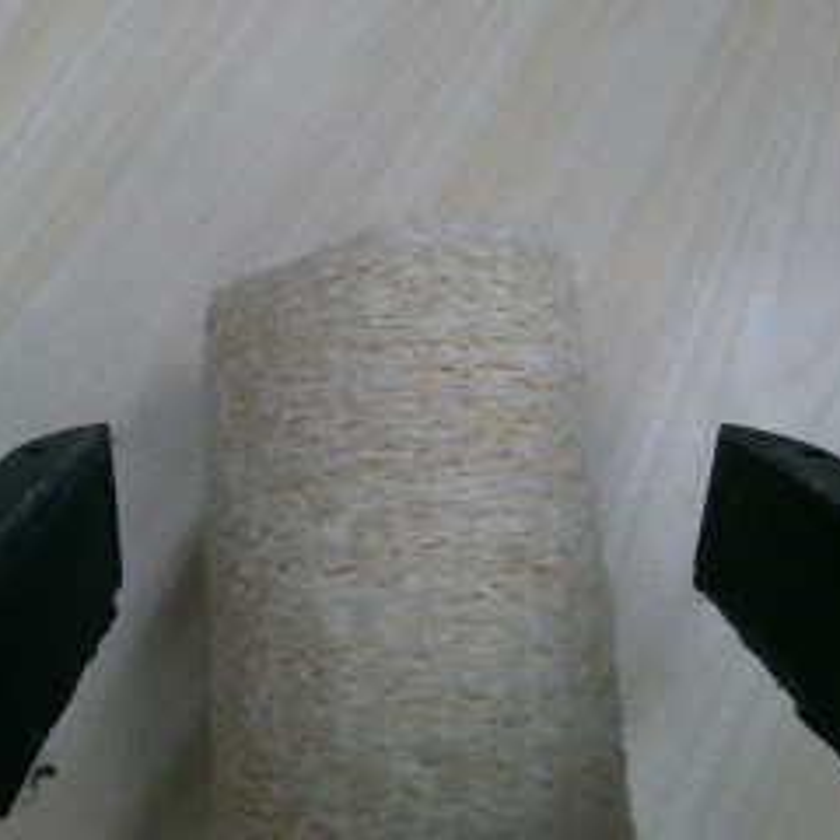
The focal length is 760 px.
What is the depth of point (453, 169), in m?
0.139
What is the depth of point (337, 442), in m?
0.077
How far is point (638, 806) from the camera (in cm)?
11.4
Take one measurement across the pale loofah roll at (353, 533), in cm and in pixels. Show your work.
Real span ≈ 4.2 cm
Endpoints: (207, 539), (588, 526)
Apparent span = √((588 − 207)² + (539 − 526)²) = 381 px
